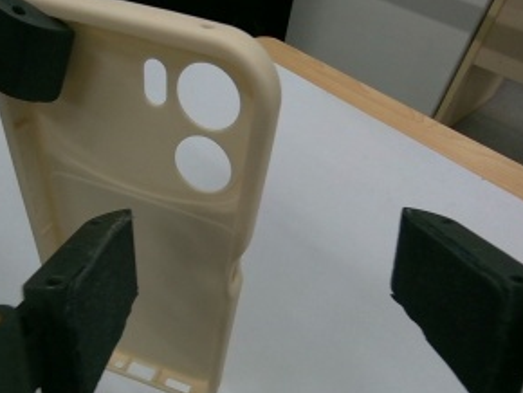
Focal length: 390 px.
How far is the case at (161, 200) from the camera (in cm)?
12.7
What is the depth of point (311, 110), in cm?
45.6
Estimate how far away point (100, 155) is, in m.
0.124
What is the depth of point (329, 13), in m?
1.570
